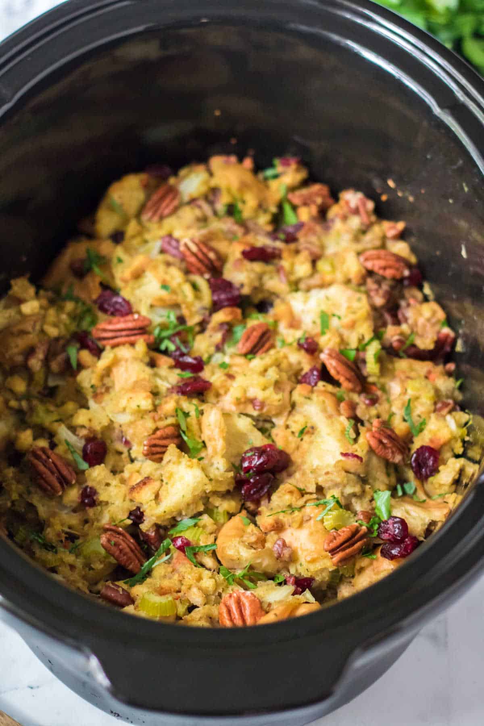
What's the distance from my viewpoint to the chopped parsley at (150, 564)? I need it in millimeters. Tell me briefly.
It's about 473 millimeters away.

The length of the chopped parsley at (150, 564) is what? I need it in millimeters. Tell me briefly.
It's about 26 millimeters long.

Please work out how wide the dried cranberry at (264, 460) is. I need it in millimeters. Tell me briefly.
Approximately 12 millimeters.

